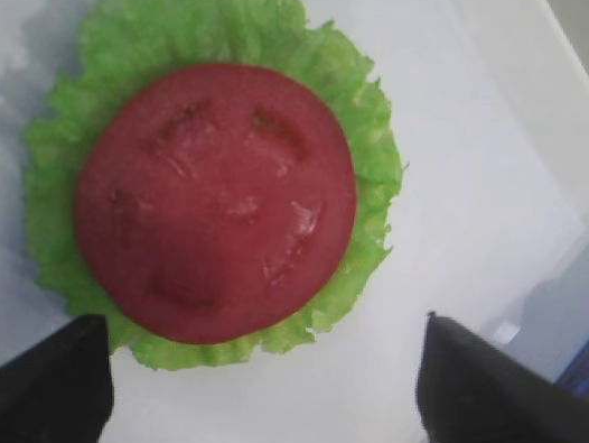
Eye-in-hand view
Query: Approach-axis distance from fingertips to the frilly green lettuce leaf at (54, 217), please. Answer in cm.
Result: ~3.5 cm
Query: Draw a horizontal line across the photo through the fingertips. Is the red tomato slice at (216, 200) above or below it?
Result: above
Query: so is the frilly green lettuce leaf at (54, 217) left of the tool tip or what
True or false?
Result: true
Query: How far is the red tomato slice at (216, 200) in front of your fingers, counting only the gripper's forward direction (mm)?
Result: ~44 mm
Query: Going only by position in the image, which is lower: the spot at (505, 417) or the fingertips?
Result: the spot at (505, 417)
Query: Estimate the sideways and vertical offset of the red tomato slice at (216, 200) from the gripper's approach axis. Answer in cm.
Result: 1.4 cm left, 2.3 cm up
